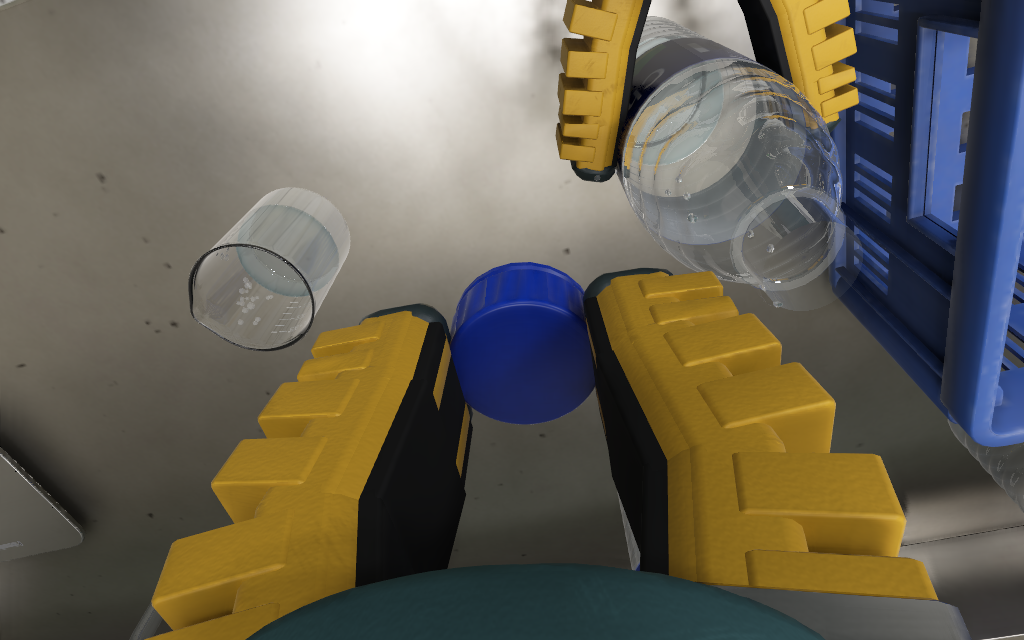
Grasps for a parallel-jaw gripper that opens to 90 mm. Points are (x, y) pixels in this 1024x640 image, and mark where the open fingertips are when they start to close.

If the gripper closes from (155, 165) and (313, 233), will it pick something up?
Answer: No

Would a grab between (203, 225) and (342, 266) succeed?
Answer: Yes

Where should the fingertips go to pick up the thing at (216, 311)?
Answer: [[201, 231], [333, 317]]

